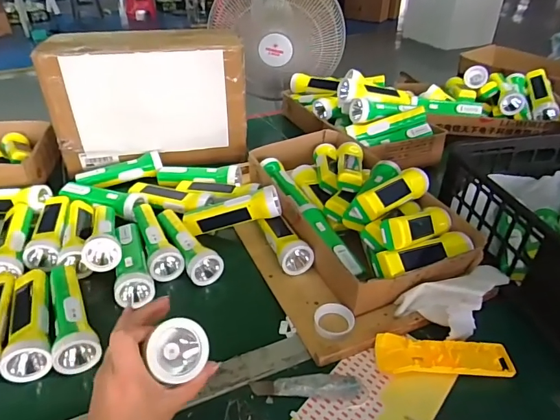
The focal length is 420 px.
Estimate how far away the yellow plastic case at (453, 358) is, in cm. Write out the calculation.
Edges: (374, 354), (510, 358)
True span ≈ 17.0 cm
Apparent span = √((510 − 374)² + (358 − 354)²) = 136 px
Distance from the camera = focal length × true span / apparent span = 420 × 17.0 / 136 = 52.5 cm
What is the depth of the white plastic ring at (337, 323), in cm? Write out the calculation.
Edges: (313, 320), (355, 320)
True span ≈ 5.7 cm
Apparent span = 355 − 313 = 42 px
Distance from the camera = focal length × true span / apparent span = 420 × 5.7 / 42 = 57.0 cm
